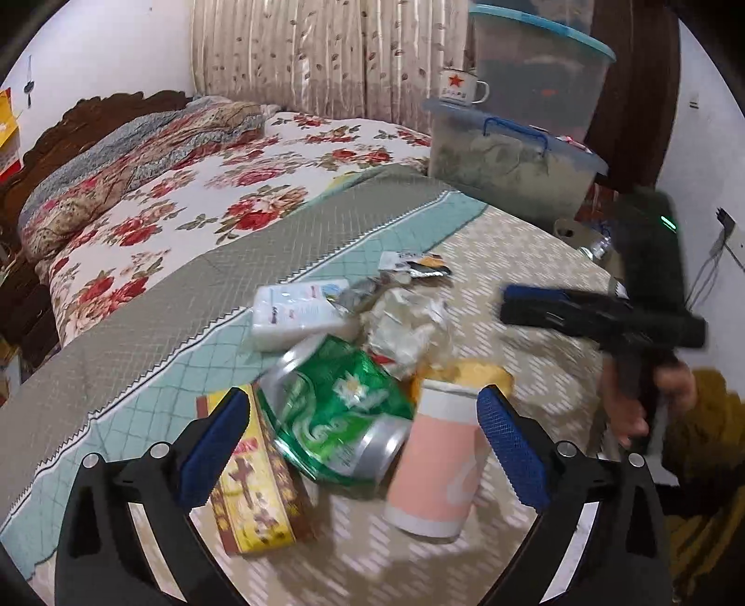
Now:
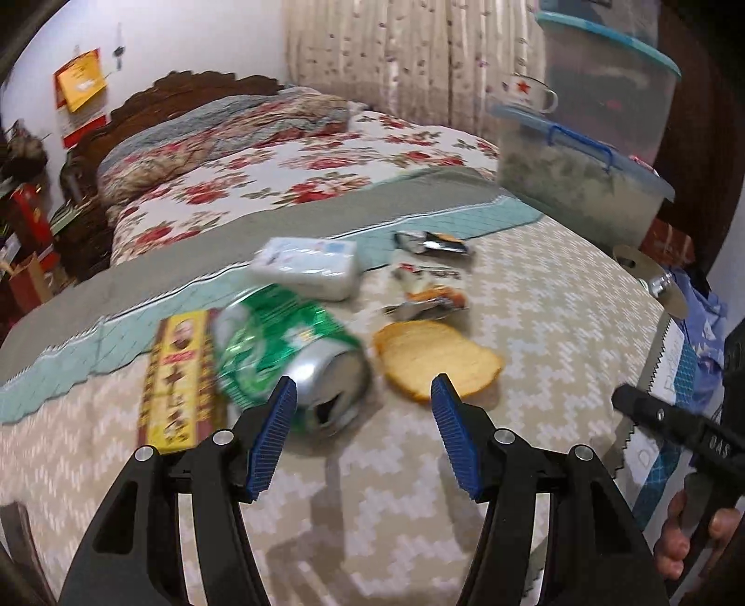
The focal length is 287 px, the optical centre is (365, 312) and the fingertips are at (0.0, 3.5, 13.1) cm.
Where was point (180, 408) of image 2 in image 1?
[264, 507]
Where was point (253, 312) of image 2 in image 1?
[303, 376]
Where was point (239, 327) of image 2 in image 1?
[290, 395]
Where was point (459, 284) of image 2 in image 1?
[444, 299]
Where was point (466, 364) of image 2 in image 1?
[481, 379]
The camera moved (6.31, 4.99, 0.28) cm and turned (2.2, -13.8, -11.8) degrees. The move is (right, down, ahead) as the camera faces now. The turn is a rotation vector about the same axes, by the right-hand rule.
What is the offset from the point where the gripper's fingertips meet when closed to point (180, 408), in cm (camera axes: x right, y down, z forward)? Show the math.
In image 1: (264, 507)
Lens distortion: large, but it has little effect on this depth
Without the rotation = (264, 507) rotated by (-2.2, 13.8, 11.8) degrees = (299, 492)
Disparity in x = 299 - 180 = 119 px
Pixels from centre = 299 - 365 = -66 px
Depth = (focal length * move right - pixels from centre * move ahead) / disparity = (287 * 6.31 - (-66) * 0.28) / 119 = (1810.97 - (-18.48)) / 119 = 1829.45 / 119 = 15.4 cm
Right of the camera: about -12.3 cm
Down from the camera: about 6.4 cm
Offset = (right, down, depth) - fingertips = (-12.3, 6.4, 15.4) - (0.0, 3.5, 13.1) = (-12.3, 2.9, 2.3) cm
Between the fingers? no
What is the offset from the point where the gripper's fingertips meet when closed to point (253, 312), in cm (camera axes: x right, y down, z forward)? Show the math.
In image 1: (303, 376)
Lens distortion: small
Without the rotation = (303, 376) rotated by (-2.2, 13.8, 11.8) degrees = (360, 379)
Disparity in x = 360 - 253 = 107 px
Pixels from centre = 360 - 365 = -5 px
Depth = (focal length * move right - pixels from centre * move ahead) / disparity = (287 * 6.31 - (-5) * 0.28) / 107 = (1810.97 - (-1.4)) / 107 = 1812.37 / 107 = 16.9 cm
Right of the camera: about -6.9 cm
Down from the camera: about 0.0 cm
Offset = (right, down, depth) - fingertips = (-6.9, 0.0, 16.9) - (0.0, 3.5, 13.1) = (-6.9, -3.5, 3.8) cm
Between the fingers? no
